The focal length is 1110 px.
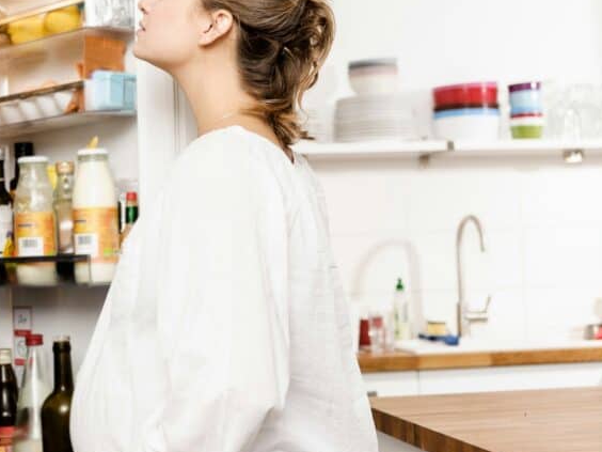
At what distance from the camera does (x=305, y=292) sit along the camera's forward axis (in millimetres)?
1401

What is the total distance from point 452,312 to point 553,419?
202cm

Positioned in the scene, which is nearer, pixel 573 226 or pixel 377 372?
pixel 377 372

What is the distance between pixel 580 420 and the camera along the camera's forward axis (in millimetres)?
1996

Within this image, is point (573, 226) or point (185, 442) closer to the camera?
point (185, 442)

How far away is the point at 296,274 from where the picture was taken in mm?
1390

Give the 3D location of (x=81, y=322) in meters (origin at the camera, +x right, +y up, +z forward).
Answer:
(-0.43, -0.19, 2.18)

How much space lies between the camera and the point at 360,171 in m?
4.00

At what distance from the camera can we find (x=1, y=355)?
2.06 meters

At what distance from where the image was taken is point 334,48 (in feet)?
13.1

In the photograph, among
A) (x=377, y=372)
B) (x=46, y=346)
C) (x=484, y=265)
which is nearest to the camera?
(x=46, y=346)

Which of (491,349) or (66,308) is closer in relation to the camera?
(66,308)

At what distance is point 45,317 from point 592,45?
268 centimetres

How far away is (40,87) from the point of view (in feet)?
6.95

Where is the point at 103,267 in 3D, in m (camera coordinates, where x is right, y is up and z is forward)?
(-0.35, -0.07, 1.93)

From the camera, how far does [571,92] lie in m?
4.12

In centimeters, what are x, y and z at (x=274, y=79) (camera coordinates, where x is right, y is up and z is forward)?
(-4, 20, 153)

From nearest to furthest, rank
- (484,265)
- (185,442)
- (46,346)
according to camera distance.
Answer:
(185,442), (46,346), (484,265)

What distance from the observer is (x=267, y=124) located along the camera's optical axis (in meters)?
1.51

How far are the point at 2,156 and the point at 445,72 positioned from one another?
2296 millimetres

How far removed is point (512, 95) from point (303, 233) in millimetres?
2724

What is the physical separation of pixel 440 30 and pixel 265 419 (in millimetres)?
2943

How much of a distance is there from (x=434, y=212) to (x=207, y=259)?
2.83 metres
